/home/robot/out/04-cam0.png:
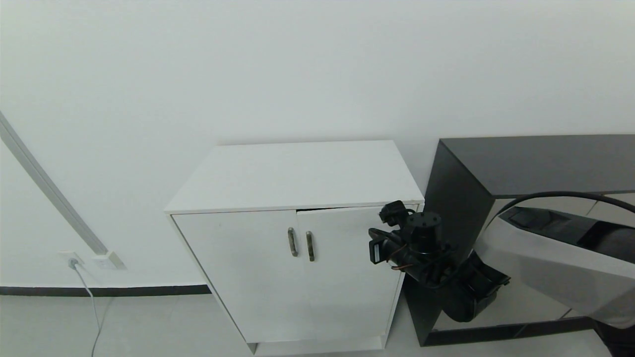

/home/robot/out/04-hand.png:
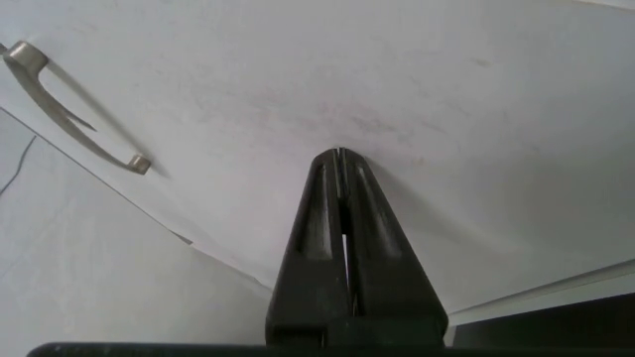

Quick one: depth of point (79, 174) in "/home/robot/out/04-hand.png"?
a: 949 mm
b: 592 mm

a

